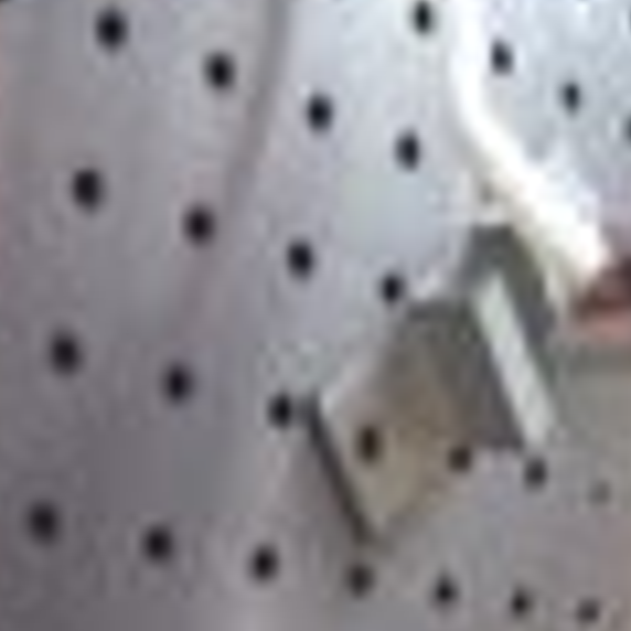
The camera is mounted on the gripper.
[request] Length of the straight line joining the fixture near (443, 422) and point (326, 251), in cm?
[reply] About 4.1cm.
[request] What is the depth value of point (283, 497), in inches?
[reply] Roughly 9.4in.
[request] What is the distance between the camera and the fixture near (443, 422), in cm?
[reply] Approximately 25.7cm.
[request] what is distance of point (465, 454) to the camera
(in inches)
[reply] Roughly 10.5in.
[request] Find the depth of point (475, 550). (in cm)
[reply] 26.6cm, roughly.
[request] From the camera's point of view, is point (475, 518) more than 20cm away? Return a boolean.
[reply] True
